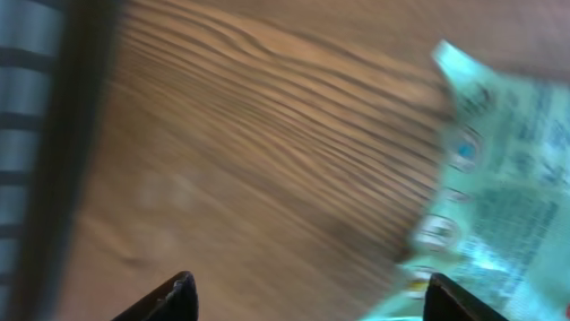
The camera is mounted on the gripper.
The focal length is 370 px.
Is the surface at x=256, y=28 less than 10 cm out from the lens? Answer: No.
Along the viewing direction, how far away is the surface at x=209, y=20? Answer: Close to 21.3 cm.
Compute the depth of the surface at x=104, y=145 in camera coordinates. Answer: About 27.5 cm from the camera.
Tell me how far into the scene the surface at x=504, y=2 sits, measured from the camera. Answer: It's roughly 12.7 cm from the lens.
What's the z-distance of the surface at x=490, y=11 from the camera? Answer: That's 13.0 cm.
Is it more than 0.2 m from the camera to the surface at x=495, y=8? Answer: No.
